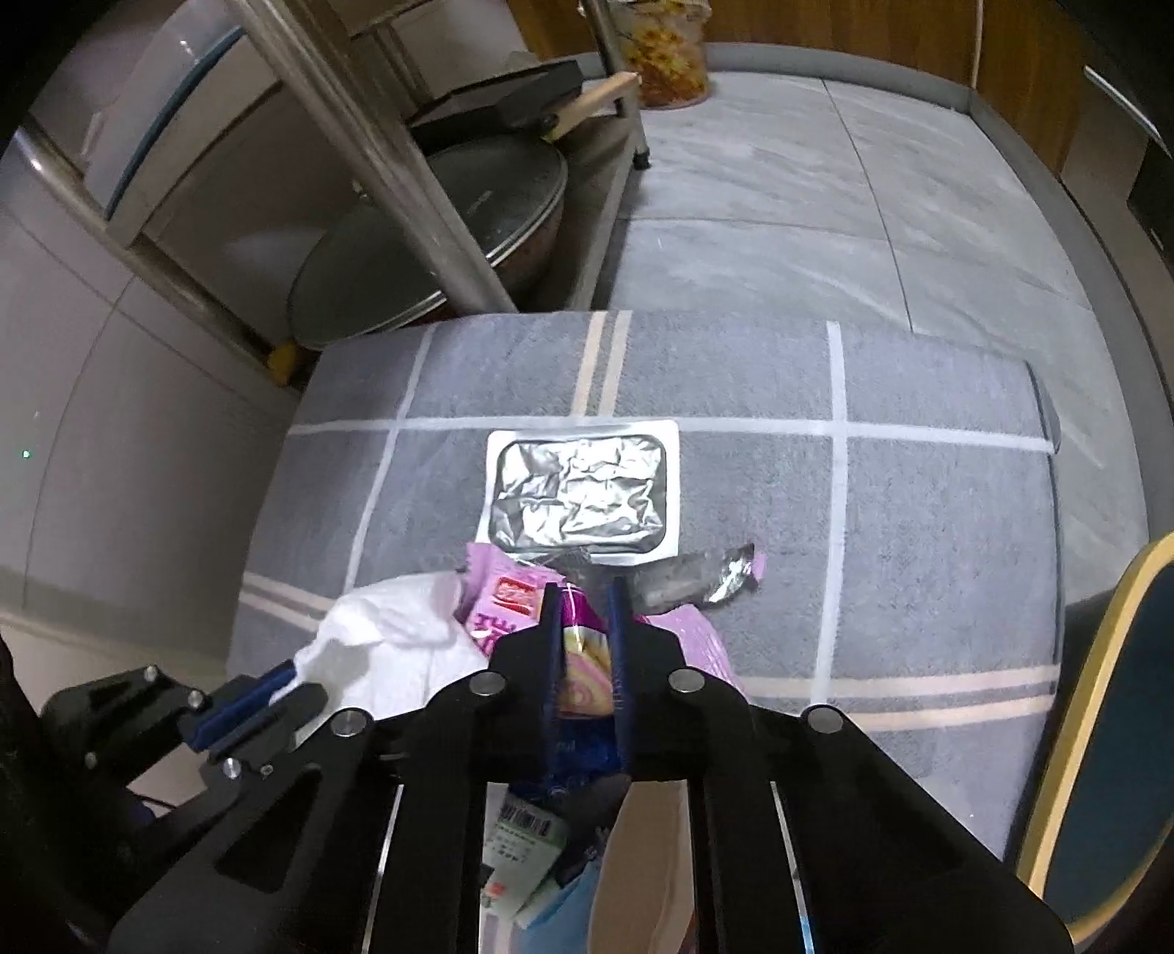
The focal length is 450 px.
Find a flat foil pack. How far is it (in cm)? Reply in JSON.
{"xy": [580, 494], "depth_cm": 20.7}
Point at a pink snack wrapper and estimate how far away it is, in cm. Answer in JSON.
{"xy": [508, 601], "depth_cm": 13.8}
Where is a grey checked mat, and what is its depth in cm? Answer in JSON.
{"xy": [918, 549], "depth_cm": 16.1}
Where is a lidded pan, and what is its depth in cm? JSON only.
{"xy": [502, 202], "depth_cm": 32.9}
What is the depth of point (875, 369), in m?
0.192
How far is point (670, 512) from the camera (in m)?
0.199
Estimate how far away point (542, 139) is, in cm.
37.8
